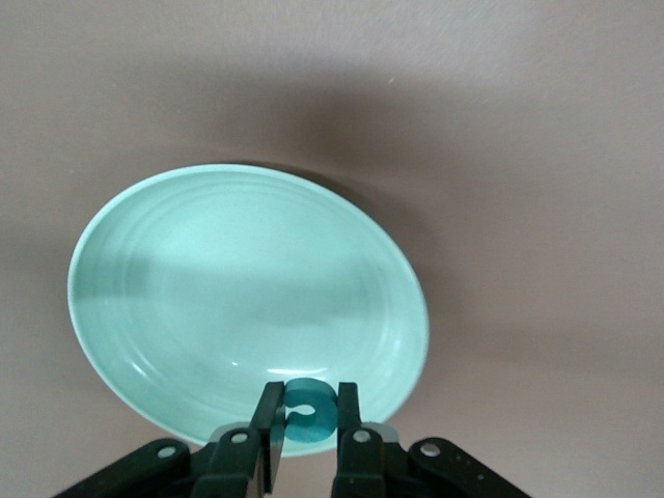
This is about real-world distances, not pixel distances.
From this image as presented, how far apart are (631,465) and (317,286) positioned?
27.1 cm

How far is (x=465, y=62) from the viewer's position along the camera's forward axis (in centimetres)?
17.7

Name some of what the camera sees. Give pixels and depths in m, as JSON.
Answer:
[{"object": "green plate", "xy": [208, 291], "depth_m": 0.234}]

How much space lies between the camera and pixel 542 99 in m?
0.182

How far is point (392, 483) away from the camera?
0.349ft

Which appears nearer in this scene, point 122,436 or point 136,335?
point 136,335

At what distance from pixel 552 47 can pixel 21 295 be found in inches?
12.62

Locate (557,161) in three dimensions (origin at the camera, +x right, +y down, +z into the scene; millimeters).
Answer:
(108, -45, 195)

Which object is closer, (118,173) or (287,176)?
(287,176)

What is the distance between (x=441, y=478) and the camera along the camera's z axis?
0.321 feet

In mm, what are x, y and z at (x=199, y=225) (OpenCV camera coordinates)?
(-72, -15, 214)

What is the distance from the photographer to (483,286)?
229mm

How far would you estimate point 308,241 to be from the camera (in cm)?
21.4

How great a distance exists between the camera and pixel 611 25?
0.168 meters

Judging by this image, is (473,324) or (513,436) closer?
(473,324)

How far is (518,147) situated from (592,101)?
0.036 metres

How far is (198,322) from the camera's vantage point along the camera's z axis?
0.803ft

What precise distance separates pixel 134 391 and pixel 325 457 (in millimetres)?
147
